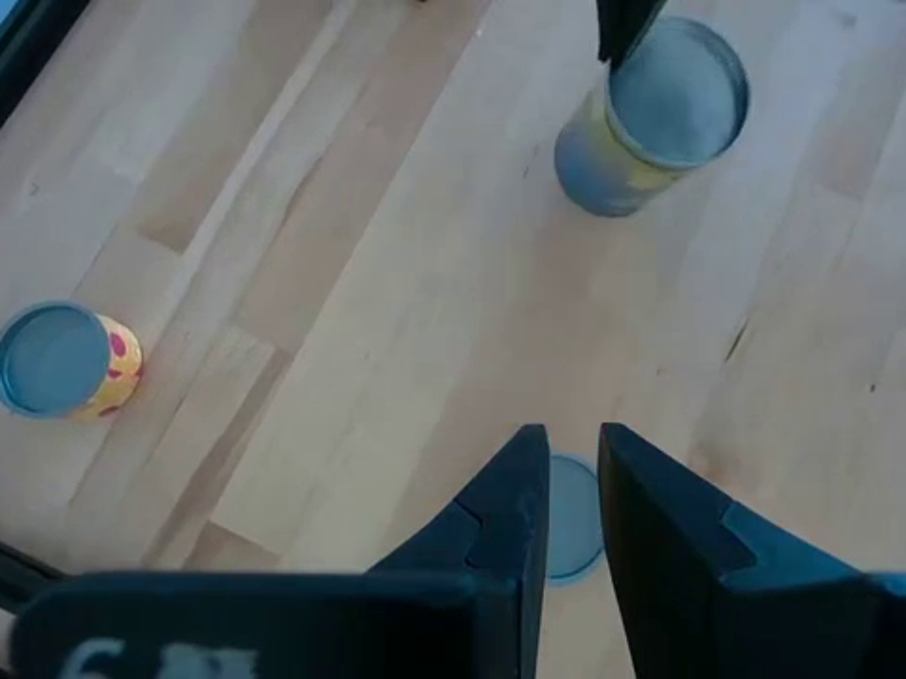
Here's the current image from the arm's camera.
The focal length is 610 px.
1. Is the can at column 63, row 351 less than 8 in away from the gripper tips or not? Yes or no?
no
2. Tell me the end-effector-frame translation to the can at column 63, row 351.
left by 10.1 in, then down by 2.4 in, then forward by 8.4 in
